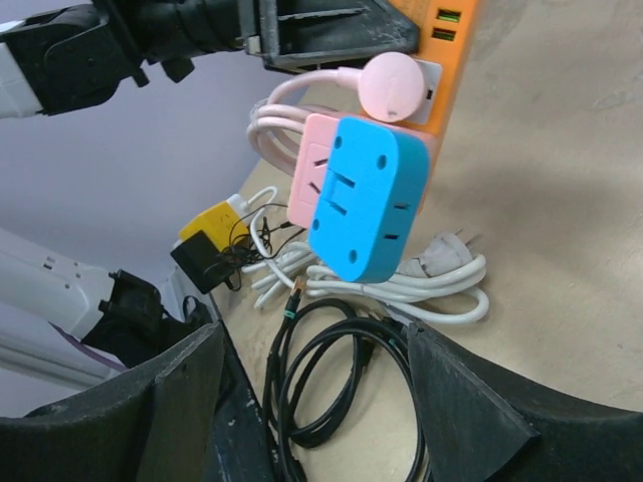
pixel <274, 114> depth (from camera):
27cm
pixel <607, 150> distance from viewpoint:
28cm
pixel <144, 434> range from camera:
7cm
camera-nearest of pixel <151, 442> and pixel <547, 203>:
Pixel <151, 442>
camera-to-pixel <503, 89> distance:
38cm
pixel <391, 171> range from camera:
16cm
distance from pixel <274, 114> to pixel <607, 150>:
22cm
pixel <503, 89> to pixel <151, 442> dist:
40cm
